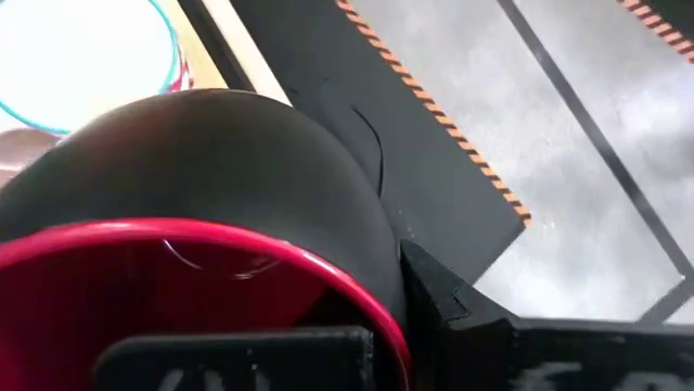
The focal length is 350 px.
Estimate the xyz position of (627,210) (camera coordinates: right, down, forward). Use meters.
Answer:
(1.099, 0.055, 1.397)

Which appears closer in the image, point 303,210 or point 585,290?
point 303,210

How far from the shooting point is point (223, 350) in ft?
0.113

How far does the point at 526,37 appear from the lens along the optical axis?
4.879 ft

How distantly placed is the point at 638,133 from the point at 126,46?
1900 millimetres

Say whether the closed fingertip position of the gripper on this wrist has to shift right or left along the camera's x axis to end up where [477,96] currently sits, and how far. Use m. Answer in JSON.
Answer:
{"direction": "right", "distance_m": 0.474}

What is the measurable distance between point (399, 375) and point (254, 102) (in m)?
0.072

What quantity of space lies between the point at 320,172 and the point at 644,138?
192.3 centimetres

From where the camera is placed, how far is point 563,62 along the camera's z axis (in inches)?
59.19

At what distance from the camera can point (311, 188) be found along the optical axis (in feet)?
0.246

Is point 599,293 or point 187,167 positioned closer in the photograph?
point 187,167

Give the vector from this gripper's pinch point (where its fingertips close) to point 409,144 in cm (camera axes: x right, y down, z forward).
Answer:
(4.9, -7.3, 26.4)

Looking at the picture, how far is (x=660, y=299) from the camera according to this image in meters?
1.328

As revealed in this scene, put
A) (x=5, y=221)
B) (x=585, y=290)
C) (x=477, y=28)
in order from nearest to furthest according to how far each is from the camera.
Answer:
(x=5, y=221) → (x=585, y=290) → (x=477, y=28)

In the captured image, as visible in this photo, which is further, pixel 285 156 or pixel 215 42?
pixel 215 42

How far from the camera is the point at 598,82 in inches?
59.89

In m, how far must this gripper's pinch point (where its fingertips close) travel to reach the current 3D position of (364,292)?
0.044

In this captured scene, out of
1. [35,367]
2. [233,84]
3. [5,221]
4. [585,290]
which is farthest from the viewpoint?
[585,290]

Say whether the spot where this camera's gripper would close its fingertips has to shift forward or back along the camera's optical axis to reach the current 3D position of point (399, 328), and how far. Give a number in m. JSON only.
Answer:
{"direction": "back", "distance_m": 0.040}

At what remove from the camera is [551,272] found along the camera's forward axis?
1.273m

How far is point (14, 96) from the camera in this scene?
0.161 meters

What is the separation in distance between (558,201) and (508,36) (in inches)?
28.04

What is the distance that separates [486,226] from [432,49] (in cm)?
118.7

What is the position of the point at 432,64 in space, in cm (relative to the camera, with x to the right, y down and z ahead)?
(30.6, -50.9, 135.7)

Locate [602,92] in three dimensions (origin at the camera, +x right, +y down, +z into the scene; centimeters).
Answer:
(108.1, -44.8, 151.2)

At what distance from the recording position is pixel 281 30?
1.203ft

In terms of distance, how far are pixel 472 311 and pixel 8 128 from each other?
0.222 meters
